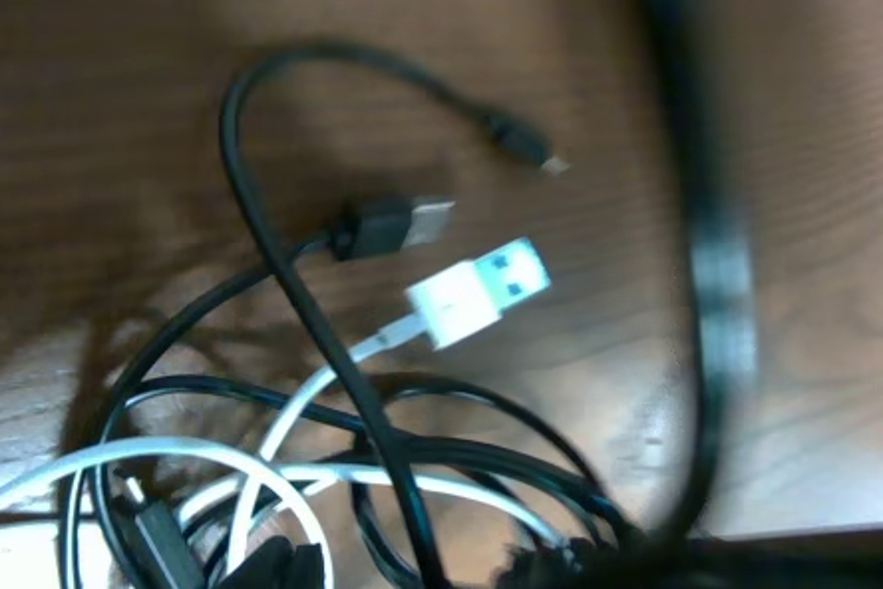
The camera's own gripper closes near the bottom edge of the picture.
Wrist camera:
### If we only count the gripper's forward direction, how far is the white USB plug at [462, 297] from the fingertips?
9.5 cm from the fingertips.

